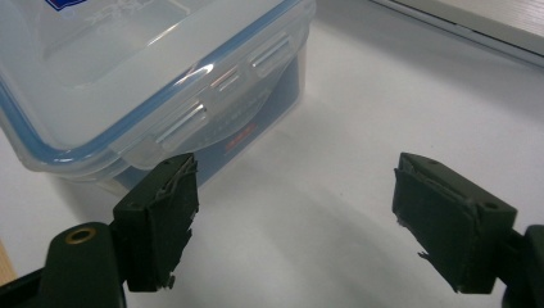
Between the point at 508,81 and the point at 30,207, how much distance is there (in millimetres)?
276

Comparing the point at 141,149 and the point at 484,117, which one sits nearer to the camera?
the point at 141,149

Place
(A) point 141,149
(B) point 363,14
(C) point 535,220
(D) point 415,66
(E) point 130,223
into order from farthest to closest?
(B) point 363,14 > (D) point 415,66 > (C) point 535,220 > (A) point 141,149 > (E) point 130,223

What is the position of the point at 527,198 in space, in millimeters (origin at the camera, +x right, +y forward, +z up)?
(116, 126, -20)

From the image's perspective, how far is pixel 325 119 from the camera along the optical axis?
0.520 ft

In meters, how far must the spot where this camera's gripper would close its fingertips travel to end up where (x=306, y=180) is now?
0.031

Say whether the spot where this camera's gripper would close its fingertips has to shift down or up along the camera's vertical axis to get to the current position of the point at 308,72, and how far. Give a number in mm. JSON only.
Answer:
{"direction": "up", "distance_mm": 58}

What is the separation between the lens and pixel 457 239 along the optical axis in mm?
67

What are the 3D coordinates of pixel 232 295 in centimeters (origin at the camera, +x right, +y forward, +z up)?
(-1.7, 12.0, -6.1)

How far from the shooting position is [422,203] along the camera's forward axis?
80 mm

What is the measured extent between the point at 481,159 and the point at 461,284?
96 mm

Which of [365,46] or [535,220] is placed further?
[365,46]

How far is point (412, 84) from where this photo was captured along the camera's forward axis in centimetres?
16.4

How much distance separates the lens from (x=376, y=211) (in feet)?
0.428

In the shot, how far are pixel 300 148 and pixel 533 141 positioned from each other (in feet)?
0.380

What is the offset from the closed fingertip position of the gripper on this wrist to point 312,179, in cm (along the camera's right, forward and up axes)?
(1.2, 3.0, -0.6)

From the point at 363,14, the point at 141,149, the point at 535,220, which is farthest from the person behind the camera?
the point at 363,14

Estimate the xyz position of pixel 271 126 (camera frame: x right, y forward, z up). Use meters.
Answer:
(0.000, 0.160, 0.016)

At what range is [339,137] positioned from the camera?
152 millimetres

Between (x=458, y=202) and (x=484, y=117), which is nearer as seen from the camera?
(x=458, y=202)

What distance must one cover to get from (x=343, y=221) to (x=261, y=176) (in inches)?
1.82

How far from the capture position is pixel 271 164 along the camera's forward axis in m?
0.148

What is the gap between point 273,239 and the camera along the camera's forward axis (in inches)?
5.09

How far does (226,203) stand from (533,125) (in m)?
0.163

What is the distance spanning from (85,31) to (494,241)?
0.918 feet

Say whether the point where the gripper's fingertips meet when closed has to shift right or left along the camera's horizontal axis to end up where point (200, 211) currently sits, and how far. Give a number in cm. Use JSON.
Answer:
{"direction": "left", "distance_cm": 4.4}

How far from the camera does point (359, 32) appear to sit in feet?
0.624
